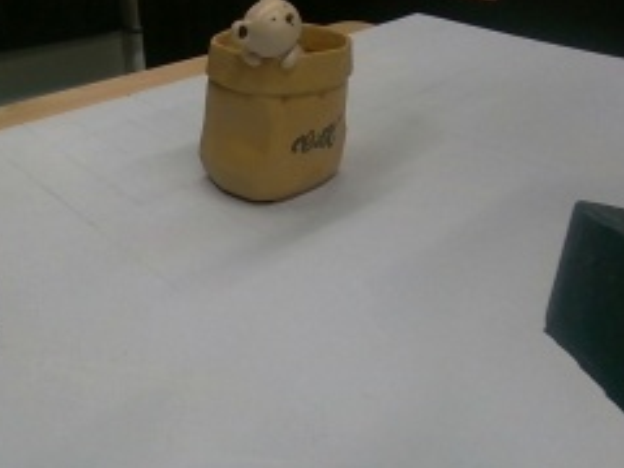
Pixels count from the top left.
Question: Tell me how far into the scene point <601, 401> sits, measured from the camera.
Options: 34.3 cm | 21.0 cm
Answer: 21.0 cm

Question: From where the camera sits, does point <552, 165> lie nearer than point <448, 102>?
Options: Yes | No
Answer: Yes

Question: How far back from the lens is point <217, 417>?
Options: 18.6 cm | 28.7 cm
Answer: 18.6 cm

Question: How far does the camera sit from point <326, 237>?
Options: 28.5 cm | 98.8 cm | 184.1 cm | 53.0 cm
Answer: 28.5 cm

